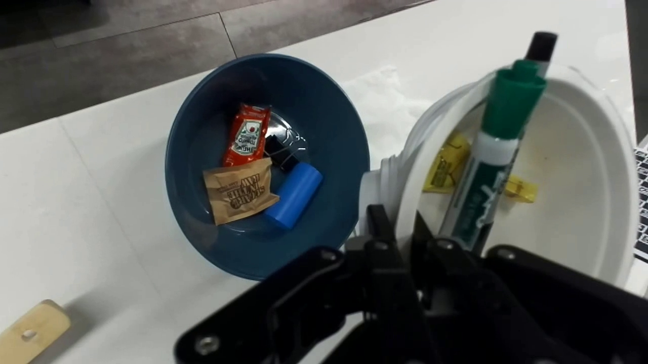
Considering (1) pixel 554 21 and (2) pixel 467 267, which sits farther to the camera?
(1) pixel 554 21

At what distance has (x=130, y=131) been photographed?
281 millimetres

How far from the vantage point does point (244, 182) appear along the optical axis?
0.312 m

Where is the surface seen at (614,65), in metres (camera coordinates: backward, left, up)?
(-0.754, -0.584, 0.241)

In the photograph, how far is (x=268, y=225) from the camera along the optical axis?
329 mm

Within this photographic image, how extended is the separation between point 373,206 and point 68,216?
0.225 m

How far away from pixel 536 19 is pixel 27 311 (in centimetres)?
71.9

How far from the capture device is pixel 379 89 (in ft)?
1.376

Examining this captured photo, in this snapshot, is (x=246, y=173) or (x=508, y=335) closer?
(x=508, y=335)

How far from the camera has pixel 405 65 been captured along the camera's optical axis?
0.439 meters

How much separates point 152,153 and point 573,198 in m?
0.288

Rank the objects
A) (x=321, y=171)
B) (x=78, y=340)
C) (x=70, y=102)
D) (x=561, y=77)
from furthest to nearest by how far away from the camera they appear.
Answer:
(x=70, y=102)
(x=321, y=171)
(x=78, y=340)
(x=561, y=77)

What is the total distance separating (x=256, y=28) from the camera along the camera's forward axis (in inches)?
47.81

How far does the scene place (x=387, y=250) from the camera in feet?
0.408

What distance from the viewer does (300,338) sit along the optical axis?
0.358ft

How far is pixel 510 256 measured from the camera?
0.118 metres

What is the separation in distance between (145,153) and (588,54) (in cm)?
77.6

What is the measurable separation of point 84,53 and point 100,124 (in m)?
0.866

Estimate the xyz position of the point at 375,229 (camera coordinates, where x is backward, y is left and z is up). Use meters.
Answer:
(-0.143, -0.019, -0.018)

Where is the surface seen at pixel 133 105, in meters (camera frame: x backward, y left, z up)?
(-0.281, 0.146, 0.060)

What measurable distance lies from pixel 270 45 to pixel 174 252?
1.084m

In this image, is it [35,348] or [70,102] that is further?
[70,102]

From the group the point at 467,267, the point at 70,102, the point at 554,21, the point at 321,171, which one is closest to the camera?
the point at 467,267
